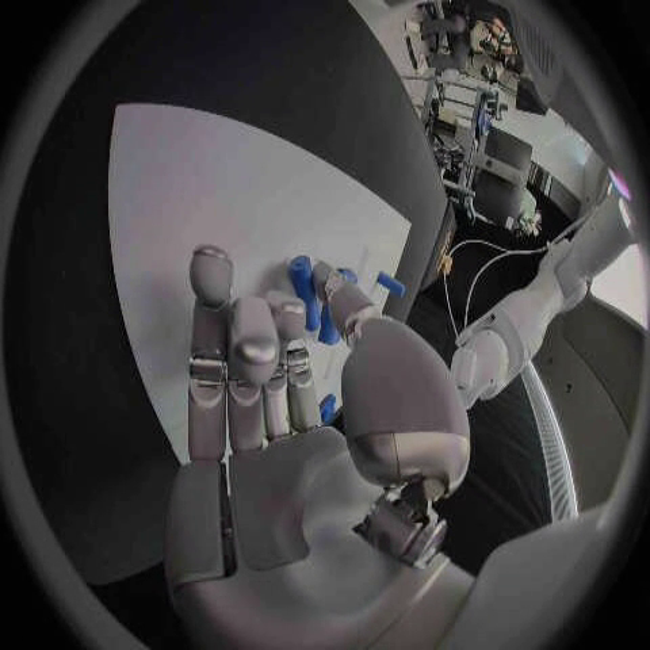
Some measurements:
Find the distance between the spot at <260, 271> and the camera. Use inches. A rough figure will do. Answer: 5 in.
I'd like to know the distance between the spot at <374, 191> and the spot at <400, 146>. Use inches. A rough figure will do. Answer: 3 in.
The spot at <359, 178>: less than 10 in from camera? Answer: Yes.
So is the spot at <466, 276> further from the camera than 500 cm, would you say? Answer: No.
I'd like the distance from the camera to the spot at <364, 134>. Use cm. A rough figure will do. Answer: 13 cm.
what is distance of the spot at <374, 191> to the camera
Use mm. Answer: 174 mm.
